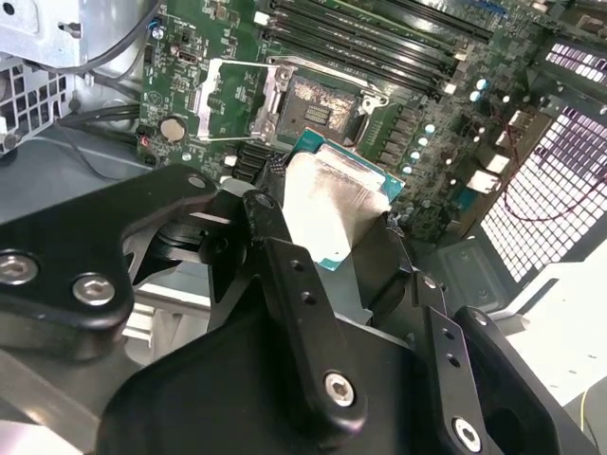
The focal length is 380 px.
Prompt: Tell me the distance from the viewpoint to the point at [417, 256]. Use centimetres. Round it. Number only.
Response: 36

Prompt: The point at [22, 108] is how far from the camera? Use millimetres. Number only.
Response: 264

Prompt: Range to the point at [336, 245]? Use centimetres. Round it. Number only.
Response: 14

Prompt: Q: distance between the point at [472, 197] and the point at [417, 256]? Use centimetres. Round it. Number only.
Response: 7

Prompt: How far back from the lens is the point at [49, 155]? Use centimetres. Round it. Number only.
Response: 31

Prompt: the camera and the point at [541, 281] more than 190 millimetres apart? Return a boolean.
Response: True

